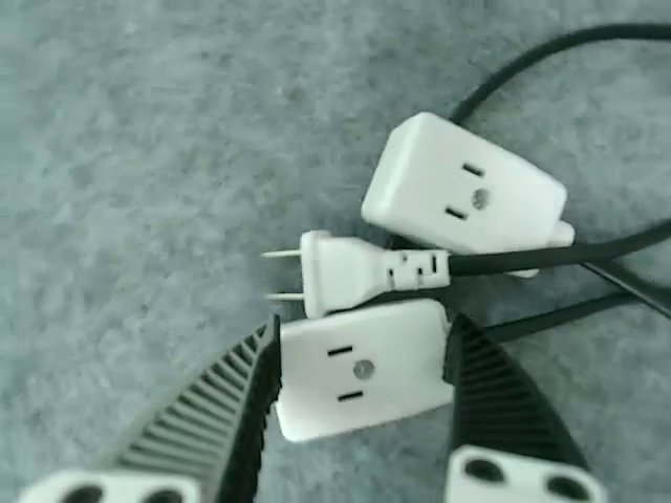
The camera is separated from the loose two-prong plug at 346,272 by thirteen centimetres.
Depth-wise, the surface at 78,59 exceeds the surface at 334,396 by three centimetres.
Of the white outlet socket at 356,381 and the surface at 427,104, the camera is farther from the surface at 427,104.
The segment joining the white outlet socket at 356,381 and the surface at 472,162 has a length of six centimetres.
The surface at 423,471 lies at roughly fourteen centimetres from the camera.
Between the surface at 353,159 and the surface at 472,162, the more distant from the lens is the surface at 353,159.
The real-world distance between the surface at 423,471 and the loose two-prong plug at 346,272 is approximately seven centimetres.
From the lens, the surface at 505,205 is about twelve centimetres away.
